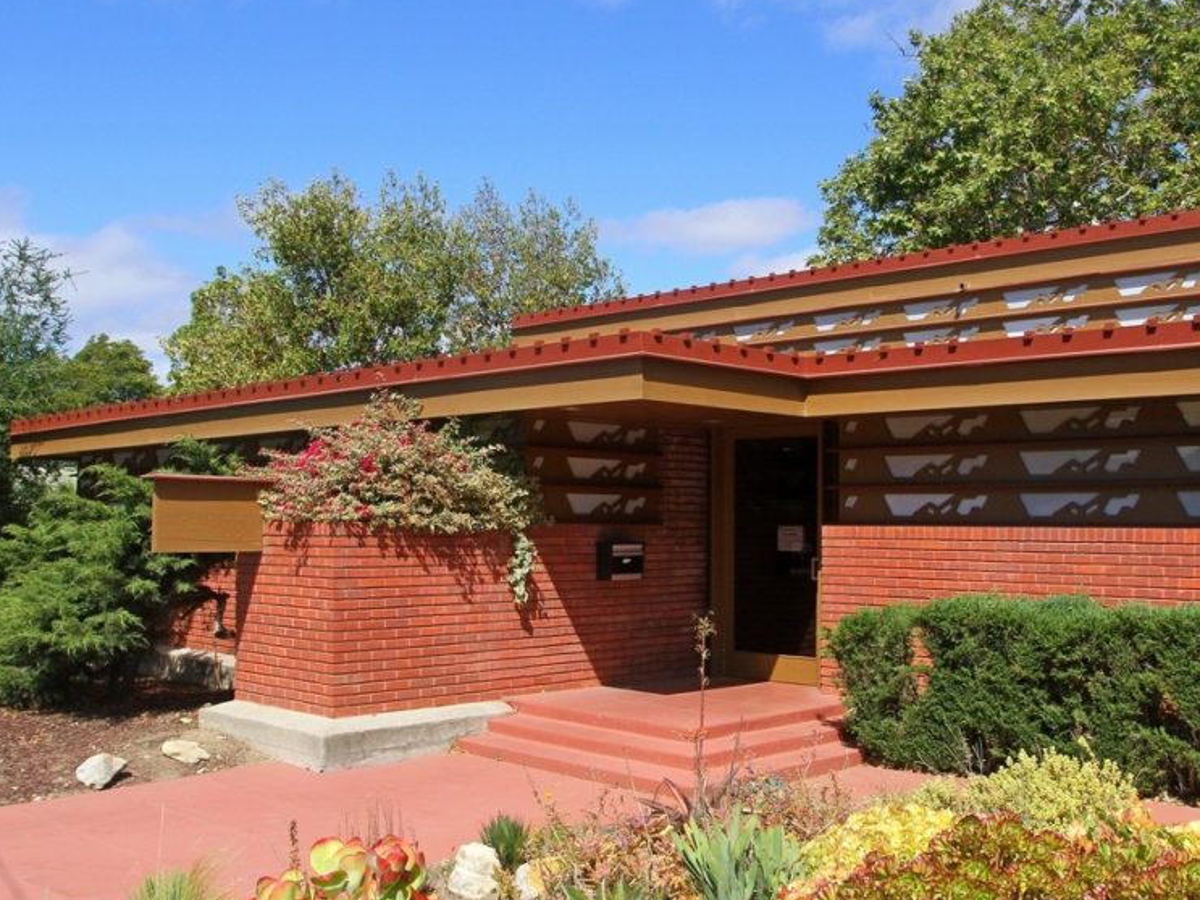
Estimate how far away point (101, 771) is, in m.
8.926
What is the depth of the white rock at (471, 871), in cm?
608.6
